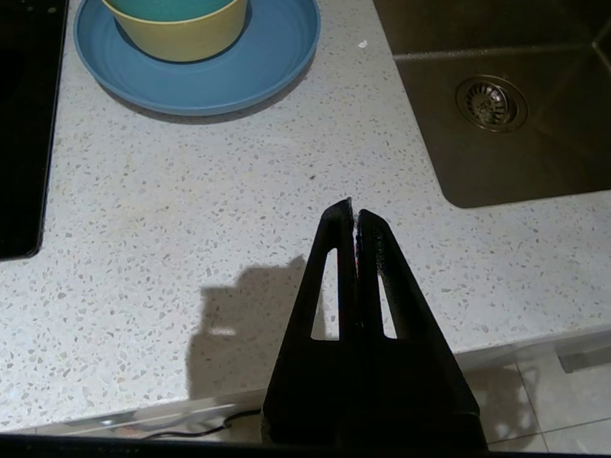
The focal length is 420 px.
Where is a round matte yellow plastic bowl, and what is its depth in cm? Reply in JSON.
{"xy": [189, 40], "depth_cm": 32.2}
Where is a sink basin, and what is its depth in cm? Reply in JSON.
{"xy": [562, 99], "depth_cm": 69.5}
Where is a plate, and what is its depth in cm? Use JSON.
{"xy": [220, 84], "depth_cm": 34.4}
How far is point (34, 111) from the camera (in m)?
0.319
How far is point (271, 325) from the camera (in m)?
0.263
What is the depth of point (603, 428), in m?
1.106
